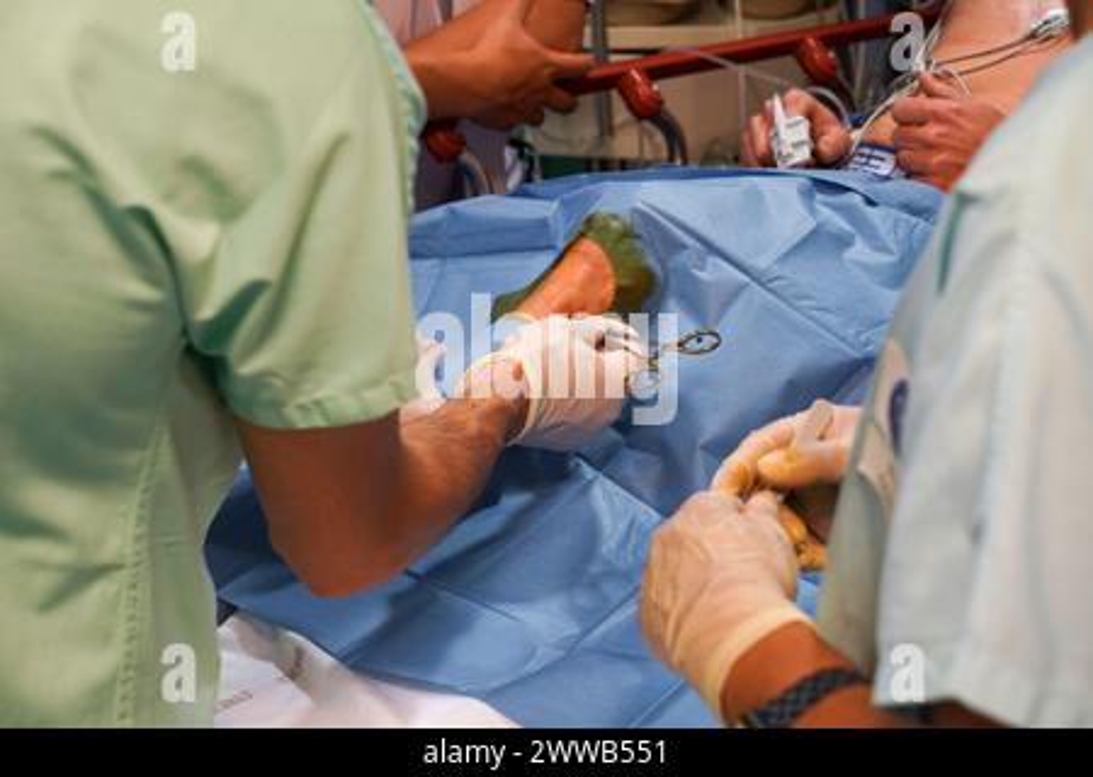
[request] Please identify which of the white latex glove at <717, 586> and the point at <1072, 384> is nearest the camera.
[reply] the point at <1072, 384>
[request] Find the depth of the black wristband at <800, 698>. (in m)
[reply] 1.17 m
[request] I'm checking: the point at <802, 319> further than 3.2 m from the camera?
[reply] nope
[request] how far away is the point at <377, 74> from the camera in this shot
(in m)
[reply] 1.27 m
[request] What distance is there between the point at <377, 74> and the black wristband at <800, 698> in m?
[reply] 0.46 m
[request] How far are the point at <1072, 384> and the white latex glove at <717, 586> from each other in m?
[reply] 0.34 m
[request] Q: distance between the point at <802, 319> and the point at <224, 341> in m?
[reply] 0.76 m
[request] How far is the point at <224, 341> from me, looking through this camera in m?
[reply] 1.26 m
